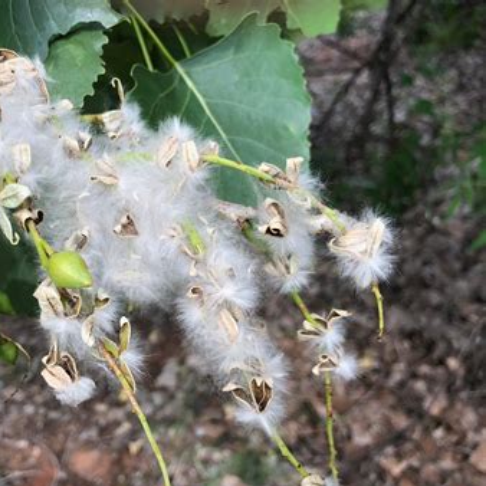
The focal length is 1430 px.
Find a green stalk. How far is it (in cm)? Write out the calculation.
Pixel: (278, 183)
Opposite edges: (207, 154), (345, 226)
Size in pixels = √((345 − 207)² + (226 − 154)²) = 156 px
Physical size ≈ 3.5 cm
Distance from the camera = focal length × physical size ÷ size in pixels = 1430 × 3.5 ÷ 156 = 32.1 cm
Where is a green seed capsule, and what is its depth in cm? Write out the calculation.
Pixel: (69, 271)
Opposite edges: (49, 259), (92, 283)
Size in pixels = √((92 − 49)² + (283 − 259)²) = 49 px
Physical size ≈ 1.1 cm
Distance from the camera = focal length × physical size ÷ size in pixels = 1430 × 1.1 ÷ 49 = 32.1 cm
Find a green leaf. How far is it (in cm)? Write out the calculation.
Pixel: (236, 101)
Opposite edges: (137, 66), (306, 133)
Size in pixels = √((306 − 137)² + (133 − 66)²) = 182 px
Physical size ≈ 5.6 cm
Distance from the camera = focal length × physical size ÷ size in pixels = 1430 × 5.6 ÷ 182 = 44.0 cm
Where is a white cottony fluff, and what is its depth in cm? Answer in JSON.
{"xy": [141, 225], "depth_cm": 33.5}
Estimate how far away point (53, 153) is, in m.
0.333
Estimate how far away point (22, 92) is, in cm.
33.7
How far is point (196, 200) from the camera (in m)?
0.337
